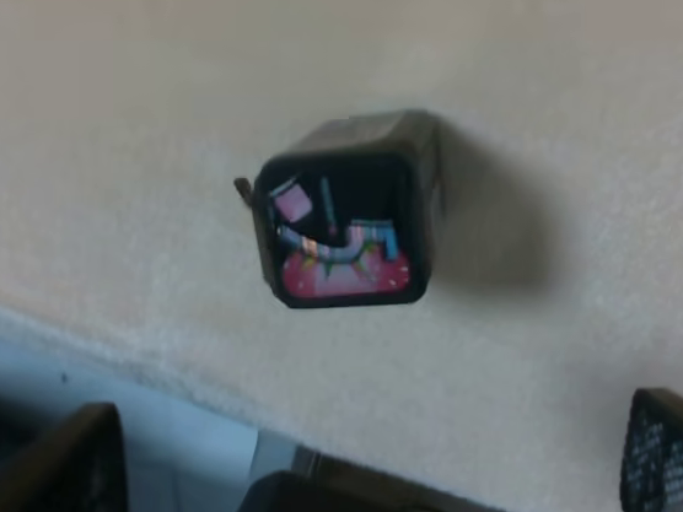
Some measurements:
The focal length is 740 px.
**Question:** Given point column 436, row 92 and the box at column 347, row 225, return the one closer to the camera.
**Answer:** the box at column 347, row 225

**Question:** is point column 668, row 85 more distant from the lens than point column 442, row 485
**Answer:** no

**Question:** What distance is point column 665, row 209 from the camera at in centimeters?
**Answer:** approx. 24.8 centimetres

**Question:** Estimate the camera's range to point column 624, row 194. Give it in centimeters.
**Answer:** approx. 24.8 centimetres

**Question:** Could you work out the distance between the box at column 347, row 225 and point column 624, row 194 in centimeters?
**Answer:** approx. 11.2 centimetres

